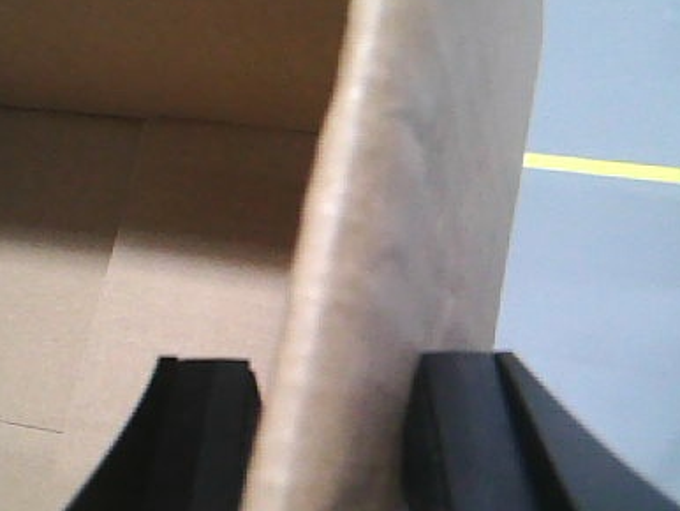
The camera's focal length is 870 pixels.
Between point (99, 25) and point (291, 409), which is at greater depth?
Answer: point (99, 25)
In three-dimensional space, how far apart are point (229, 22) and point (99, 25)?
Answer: around 44 millimetres
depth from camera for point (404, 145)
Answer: around 100 millimetres
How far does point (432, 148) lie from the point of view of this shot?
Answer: around 113 millimetres
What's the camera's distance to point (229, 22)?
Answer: around 263 millimetres
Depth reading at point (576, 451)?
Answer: around 88 millimetres
